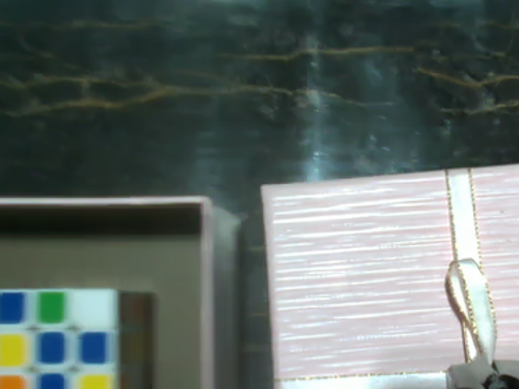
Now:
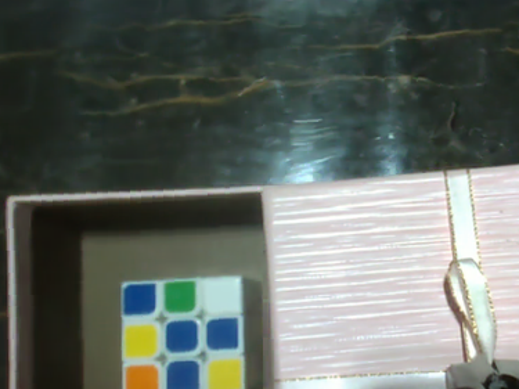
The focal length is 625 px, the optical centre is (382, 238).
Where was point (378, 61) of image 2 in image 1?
[288, 73]
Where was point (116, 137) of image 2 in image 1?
[16, 138]
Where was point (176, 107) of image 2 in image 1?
[78, 110]
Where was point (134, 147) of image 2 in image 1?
[33, 148]
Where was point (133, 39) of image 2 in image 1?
[40, 40]
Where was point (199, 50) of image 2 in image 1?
[106, 54]
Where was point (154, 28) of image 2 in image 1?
[62, 29]
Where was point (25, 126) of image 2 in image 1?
out of view
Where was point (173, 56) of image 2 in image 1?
[79, 58]
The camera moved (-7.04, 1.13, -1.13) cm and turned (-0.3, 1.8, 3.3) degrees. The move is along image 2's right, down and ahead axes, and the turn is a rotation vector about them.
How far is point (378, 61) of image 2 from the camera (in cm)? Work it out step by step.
Same point in image 1: (288, 73)
Lens distortion: small
Without the rotation = (288, 73) rotated by (0.3, -1.8, -3.3) degrees = (258, 75)
Shift in x = 258 - 378 = -120 px
Pixels from centre = 258 - 382 = -124 px
Depth = (focal length * move right - pixels from centre * move ahead) / shift = (625 * (-7.04) - (-124) * (-1.13)) / (-120) = (-4400 - 140.12) / (-120) = -4540.12 / (-120) = 37.8 cm
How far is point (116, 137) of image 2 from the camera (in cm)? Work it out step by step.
Same point in image 1: (16, 138)
Lens distortion: small
Without the rotation = (16, 138) rotated by (0.3, -1.8, -3.3) degrees = (-17, 155)
Shift in x = -17 - 116 = -133 px
Pixels from centre = -17 - 382 = -399 px
Depth = (focal length * move right - pixels from centre * move ahead) / shift = (625 * (-7.04) - (-399) * (-1.13)) / (-133) = (-4400 - 450.87) / (-133) = -4850.87 / (-133) = 36.5 cm
